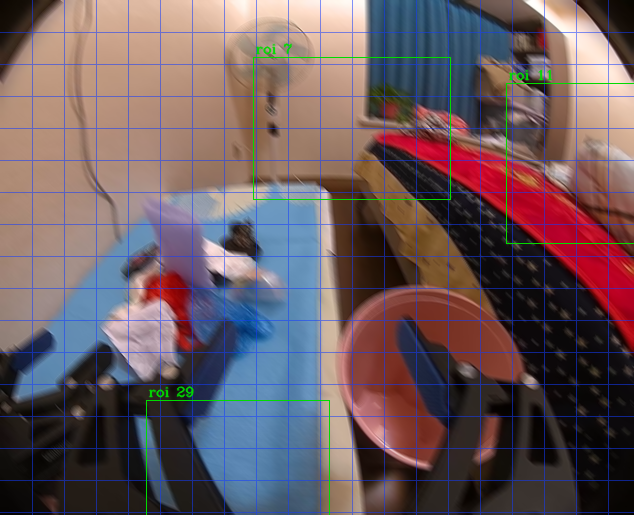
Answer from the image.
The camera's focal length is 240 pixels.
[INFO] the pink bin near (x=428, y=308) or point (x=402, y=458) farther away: The pink bin near (x=428, y=308).
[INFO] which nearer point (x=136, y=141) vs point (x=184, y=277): Point (x=184, y=277).
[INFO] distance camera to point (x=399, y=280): 92cm.
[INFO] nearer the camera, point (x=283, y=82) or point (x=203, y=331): Point (x=203, y=331).
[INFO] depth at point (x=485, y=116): 166cm.
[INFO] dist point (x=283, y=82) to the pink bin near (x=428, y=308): 131cm.
